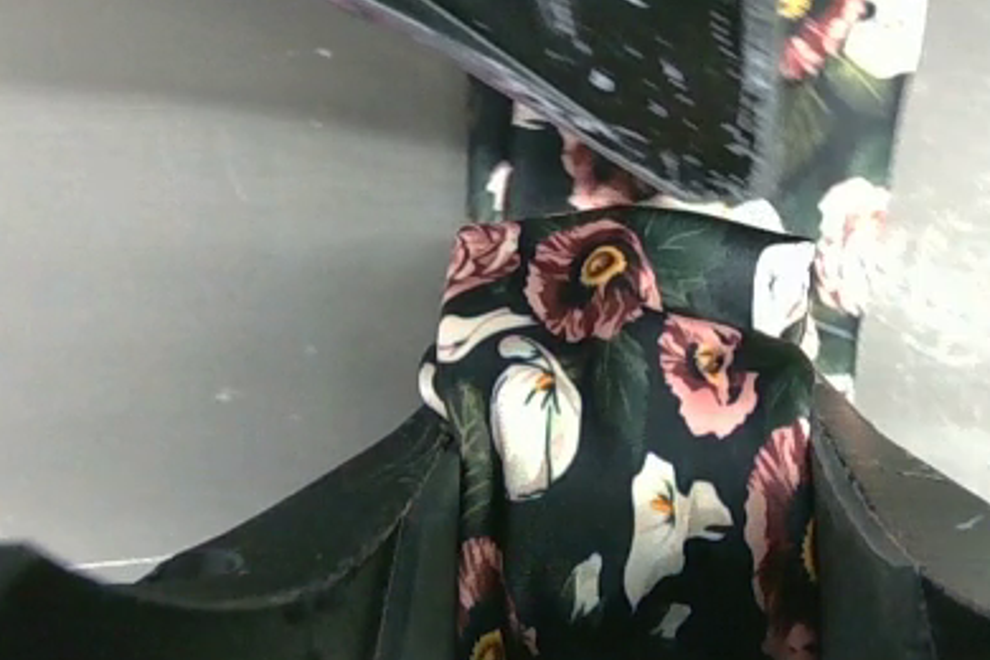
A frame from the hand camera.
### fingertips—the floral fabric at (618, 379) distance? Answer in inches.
1.7

